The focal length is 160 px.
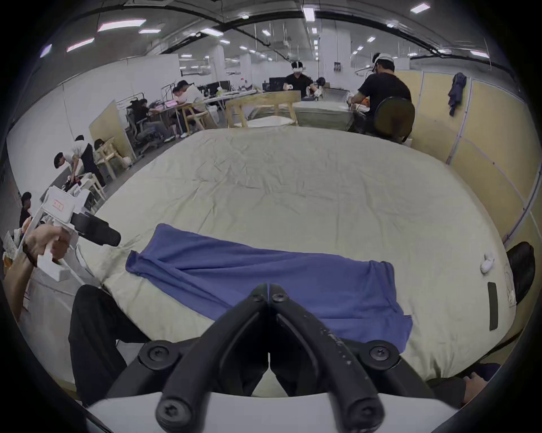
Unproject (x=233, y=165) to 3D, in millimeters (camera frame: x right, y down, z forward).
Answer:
(-144, -193, 572)

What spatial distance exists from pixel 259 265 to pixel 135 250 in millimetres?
346

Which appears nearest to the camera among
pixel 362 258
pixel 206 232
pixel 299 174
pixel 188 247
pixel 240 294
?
pixel 240 294

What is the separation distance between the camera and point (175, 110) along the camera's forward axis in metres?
2.54

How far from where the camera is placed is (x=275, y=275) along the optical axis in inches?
10.43

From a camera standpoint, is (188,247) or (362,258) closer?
(362,258)

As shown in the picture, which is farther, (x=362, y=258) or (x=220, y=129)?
(x=220, y=129)

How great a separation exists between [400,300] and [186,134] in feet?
12.63

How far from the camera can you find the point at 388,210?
14.31 inches

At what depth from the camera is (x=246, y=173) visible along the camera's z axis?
524mm

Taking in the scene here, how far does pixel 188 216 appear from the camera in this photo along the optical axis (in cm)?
40.0

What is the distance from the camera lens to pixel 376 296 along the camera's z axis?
0.634ft

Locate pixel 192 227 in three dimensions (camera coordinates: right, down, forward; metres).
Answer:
(-0.199, 0.025, 0.371)

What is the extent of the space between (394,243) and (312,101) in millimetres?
2493

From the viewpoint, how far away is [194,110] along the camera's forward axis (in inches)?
99.33

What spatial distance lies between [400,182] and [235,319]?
2.122 feet

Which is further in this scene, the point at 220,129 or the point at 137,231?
the point at 220,129

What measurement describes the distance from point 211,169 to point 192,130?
10.722ft

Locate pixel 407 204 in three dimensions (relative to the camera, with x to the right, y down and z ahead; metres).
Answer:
(0.416, -0.039, 0.373)

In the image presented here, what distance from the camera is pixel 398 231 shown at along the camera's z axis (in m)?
0.31

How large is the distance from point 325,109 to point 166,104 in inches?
130.59

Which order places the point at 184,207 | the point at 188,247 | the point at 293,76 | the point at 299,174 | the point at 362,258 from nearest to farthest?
the point at 362,258 → the point at 188,247 → the point at 184,207 → the point at 299,174 → the point at 293,76

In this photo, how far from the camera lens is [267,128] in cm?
91.5
